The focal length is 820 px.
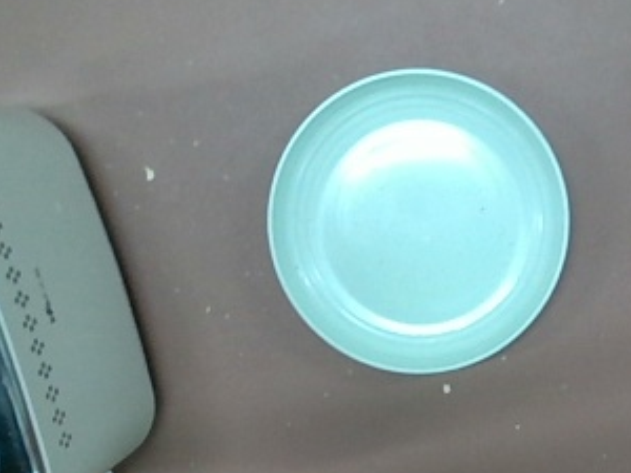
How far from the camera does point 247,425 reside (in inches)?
23.36

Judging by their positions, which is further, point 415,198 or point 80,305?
point 415,198

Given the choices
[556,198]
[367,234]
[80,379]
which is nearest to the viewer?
[80,379]

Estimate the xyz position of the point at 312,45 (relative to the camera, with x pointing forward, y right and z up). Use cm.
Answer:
(56.8, 0.0, 12.5)

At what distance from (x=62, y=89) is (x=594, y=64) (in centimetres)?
35.9

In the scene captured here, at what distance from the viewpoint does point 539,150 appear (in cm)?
52.6

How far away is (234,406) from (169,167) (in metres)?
0.174

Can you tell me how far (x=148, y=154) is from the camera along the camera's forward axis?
1.942 ft

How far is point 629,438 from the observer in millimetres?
546

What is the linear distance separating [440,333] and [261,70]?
0.702 ft

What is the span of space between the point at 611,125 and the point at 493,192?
0.297 feet

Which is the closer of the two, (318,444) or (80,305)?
(80,305)

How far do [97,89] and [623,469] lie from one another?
1.486 feet

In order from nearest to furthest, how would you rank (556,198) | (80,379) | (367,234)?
1. (80,379)
2. (556,198)
3. (367,234)

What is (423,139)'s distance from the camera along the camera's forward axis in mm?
552

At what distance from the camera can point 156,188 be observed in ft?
1.944

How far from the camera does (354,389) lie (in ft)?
1.898

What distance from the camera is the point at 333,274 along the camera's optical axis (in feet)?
1.864

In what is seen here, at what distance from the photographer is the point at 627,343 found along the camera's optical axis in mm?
543

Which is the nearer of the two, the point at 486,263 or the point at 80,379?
the point at 80,379

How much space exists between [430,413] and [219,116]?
251mm

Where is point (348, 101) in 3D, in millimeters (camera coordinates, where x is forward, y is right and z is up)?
(546, 23, 86)

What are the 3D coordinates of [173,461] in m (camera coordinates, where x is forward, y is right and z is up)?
(0.605, -0.104, -0.167)
